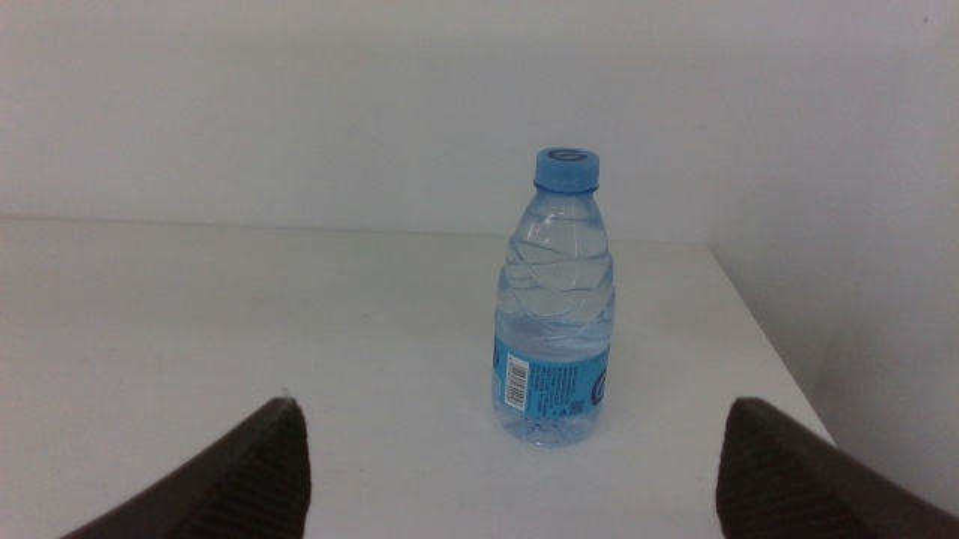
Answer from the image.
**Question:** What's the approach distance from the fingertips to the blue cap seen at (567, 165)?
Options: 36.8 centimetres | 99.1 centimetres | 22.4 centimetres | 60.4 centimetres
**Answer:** 22.4 centimetres

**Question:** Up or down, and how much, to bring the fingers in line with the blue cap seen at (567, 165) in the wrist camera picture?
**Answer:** 0.8 centimetres up

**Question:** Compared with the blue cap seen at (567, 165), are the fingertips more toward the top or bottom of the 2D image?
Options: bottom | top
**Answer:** bottom

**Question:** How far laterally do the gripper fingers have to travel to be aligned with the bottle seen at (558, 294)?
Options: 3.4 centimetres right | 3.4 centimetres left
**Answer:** 3.4 centimetres right

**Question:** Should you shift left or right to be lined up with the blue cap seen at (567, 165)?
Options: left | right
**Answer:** right

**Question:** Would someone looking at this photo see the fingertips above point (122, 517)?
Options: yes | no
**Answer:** yes

